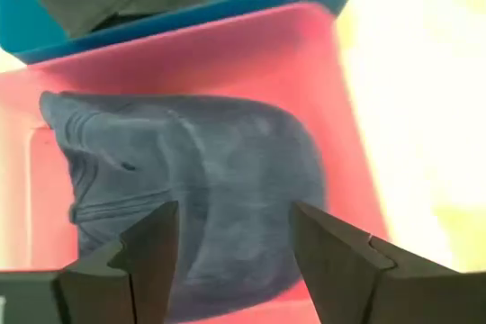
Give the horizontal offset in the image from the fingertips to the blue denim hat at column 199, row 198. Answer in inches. Left by 0.6 inches
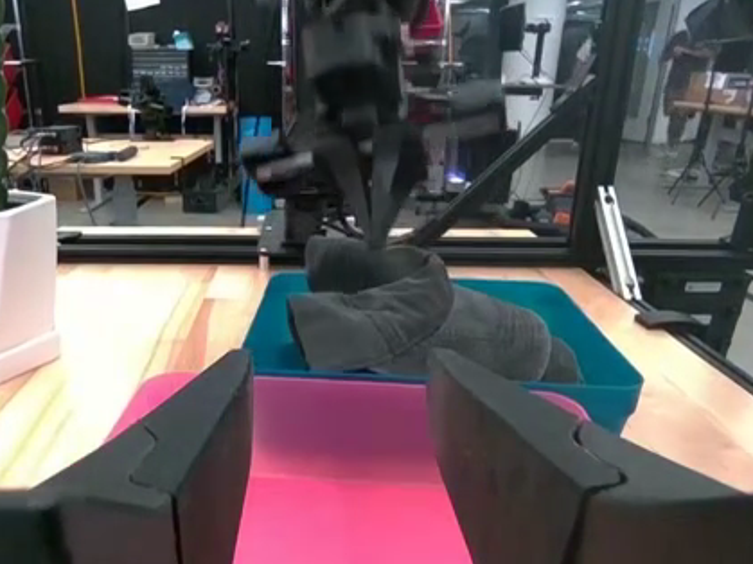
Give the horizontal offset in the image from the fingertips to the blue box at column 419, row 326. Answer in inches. Right by 2.9 inches
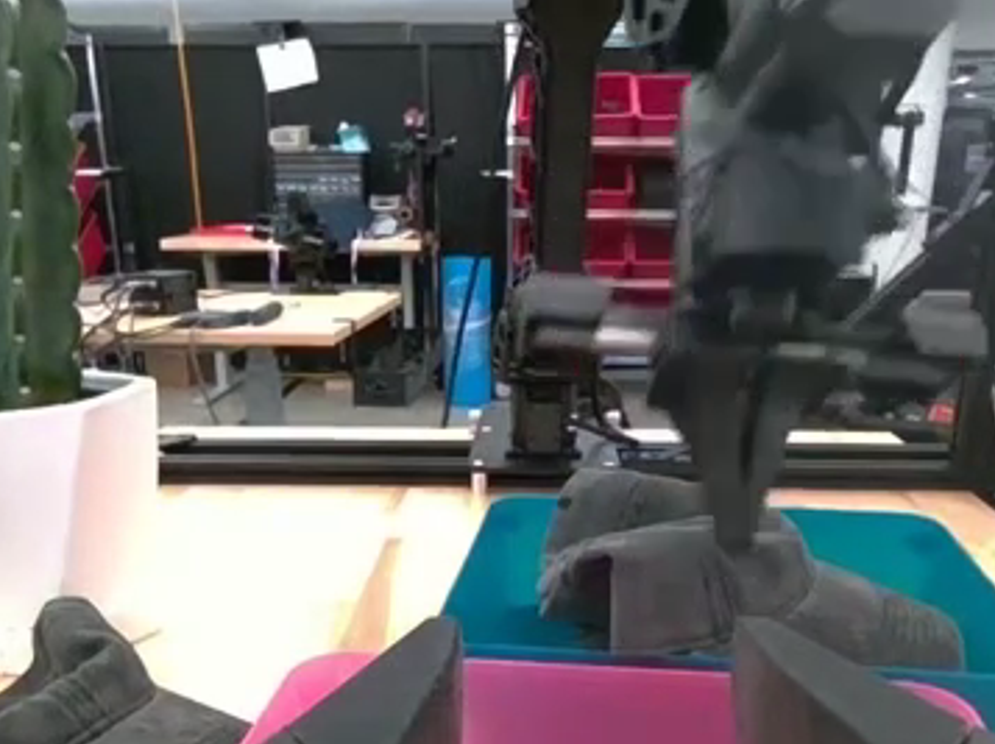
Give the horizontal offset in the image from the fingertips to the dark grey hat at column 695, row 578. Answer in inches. Right by 2.4 inches
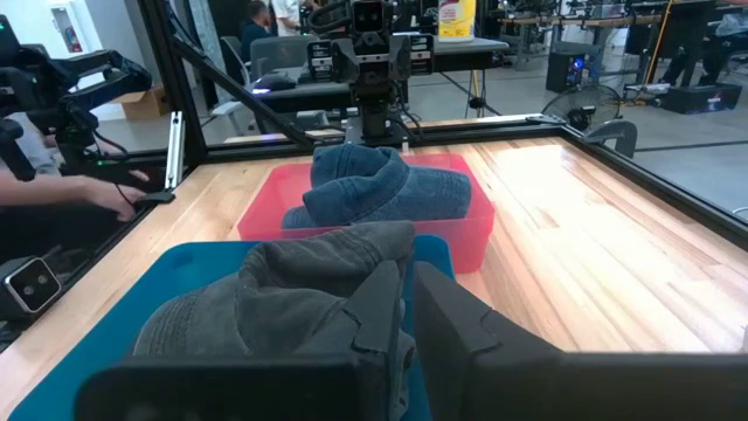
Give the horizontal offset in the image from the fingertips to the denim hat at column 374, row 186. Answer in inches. Left by 0.3 inches
